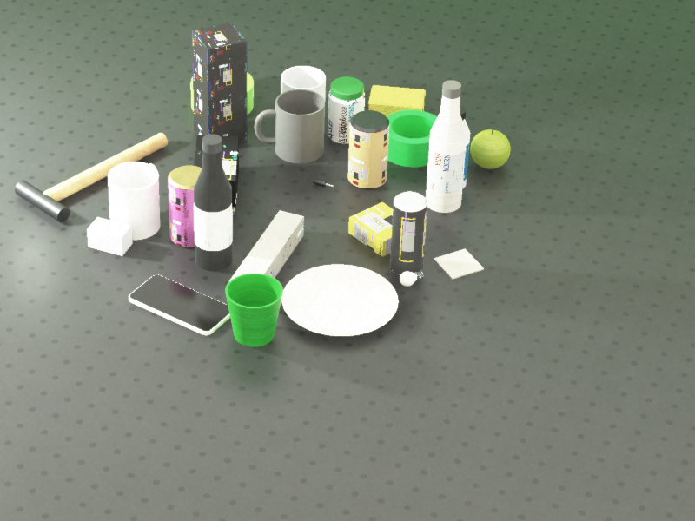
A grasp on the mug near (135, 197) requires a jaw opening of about 8 cm.
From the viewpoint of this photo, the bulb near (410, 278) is 301 cm away.
